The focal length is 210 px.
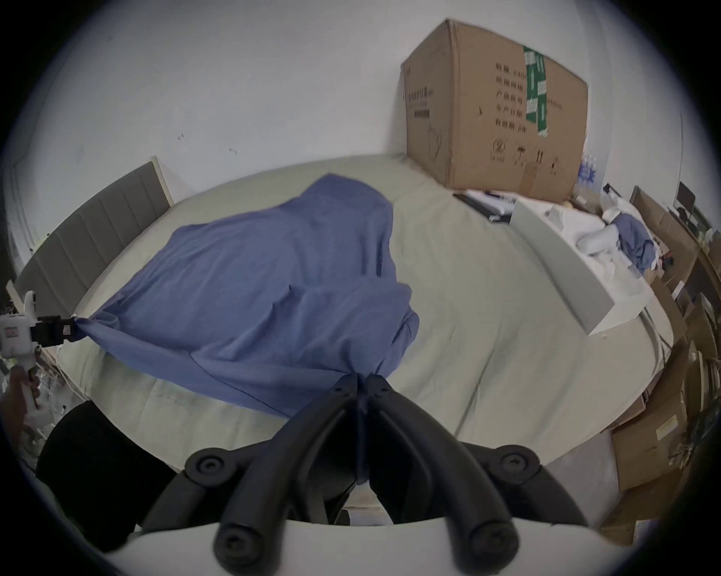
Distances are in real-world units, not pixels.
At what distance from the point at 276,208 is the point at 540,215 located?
1.820 feet

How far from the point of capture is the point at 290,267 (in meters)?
0.298

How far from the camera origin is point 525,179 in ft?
1.539

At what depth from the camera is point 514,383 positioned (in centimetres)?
15.8

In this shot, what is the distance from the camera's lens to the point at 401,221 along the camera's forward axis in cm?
37.9

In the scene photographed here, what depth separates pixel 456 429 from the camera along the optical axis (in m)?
0.140

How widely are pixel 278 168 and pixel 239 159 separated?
0.261 meters

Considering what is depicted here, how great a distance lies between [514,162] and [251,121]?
1172mm

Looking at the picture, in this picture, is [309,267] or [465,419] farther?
[309,267]

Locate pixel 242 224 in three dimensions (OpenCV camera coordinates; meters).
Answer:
(-0.268, -0.145, 0.424)

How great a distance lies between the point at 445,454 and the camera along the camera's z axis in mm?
48

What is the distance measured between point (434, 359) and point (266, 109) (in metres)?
1.239

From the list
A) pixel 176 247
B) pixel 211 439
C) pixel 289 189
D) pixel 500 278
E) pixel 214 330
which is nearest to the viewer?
pixel 211 439

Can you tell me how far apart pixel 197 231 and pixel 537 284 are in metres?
0.742

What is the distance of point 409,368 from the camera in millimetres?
189

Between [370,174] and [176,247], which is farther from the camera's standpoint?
[370,174]

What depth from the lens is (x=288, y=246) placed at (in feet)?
1.109

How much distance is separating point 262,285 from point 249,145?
1.066 meters

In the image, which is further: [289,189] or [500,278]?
[289,189]

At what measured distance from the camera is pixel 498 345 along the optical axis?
0.629ft

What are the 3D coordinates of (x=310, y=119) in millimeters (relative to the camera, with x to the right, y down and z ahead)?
(-246, -837, 820)

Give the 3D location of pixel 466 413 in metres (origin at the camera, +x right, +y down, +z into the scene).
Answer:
(0.092, 0.108, 0.149)

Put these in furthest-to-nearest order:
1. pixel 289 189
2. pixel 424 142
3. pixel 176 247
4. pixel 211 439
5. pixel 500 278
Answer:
1. pixel 424 142
2. pixel 289 189
3. pixel 176 247
4. pixel 500 278
5. pixel 211 439
